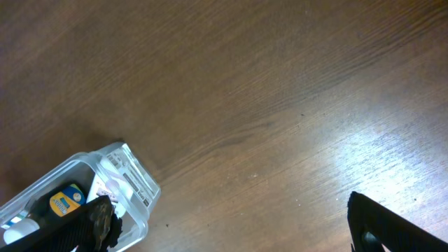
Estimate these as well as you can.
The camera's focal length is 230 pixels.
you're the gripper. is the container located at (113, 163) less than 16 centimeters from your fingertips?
No.
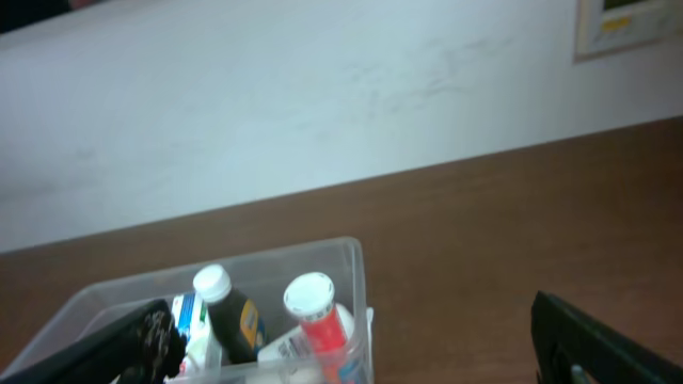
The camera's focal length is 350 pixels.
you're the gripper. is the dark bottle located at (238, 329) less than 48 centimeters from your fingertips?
Yes.
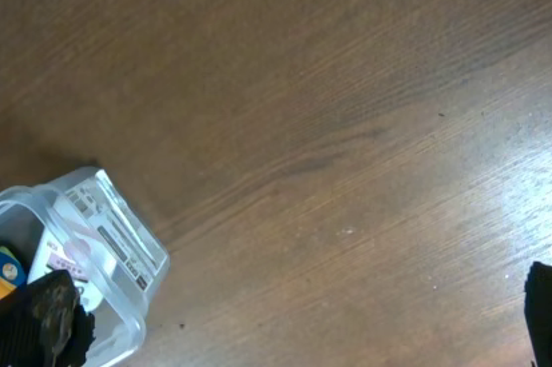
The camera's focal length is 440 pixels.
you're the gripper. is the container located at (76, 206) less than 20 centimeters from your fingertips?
No.
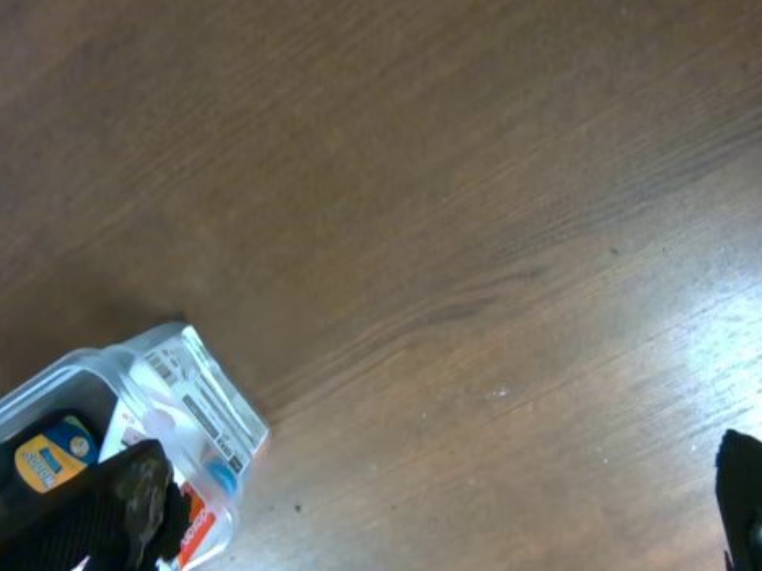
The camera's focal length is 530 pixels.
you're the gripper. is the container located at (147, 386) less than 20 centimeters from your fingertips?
No.
